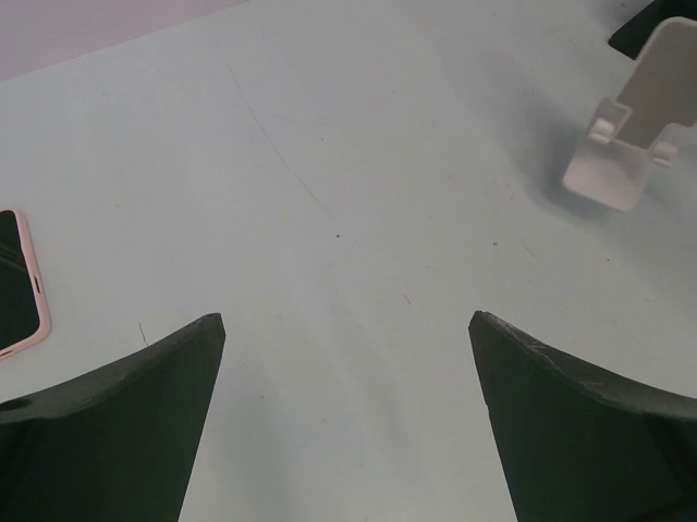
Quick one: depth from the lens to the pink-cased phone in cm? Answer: 40.4 centimeters
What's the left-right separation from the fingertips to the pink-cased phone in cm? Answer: left 31.1 centimeters
